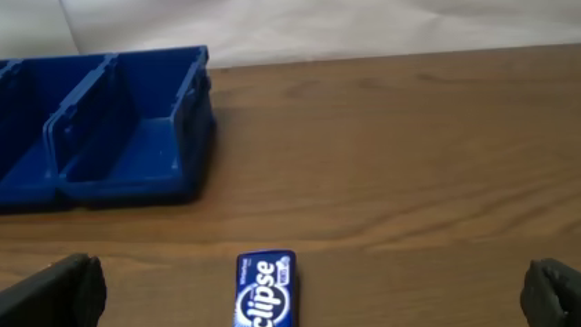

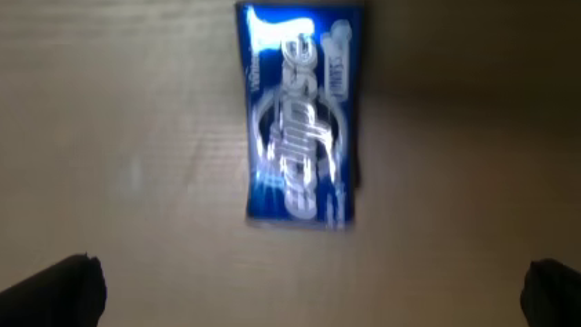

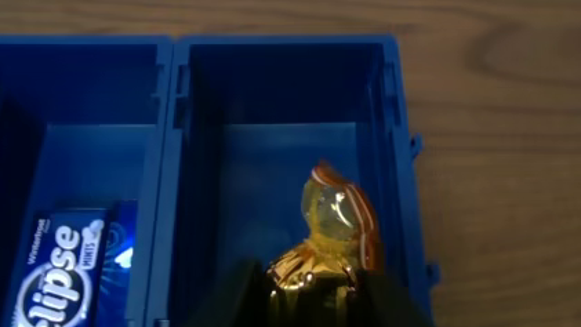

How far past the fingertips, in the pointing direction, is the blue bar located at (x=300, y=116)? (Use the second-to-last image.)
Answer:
about 2.3 inches
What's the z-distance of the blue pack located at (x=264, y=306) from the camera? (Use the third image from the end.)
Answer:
about 10.3 inches
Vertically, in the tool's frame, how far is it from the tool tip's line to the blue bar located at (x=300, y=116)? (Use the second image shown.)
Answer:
0.2 inches up
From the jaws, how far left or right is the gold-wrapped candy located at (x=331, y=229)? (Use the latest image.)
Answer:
0.1 inches right
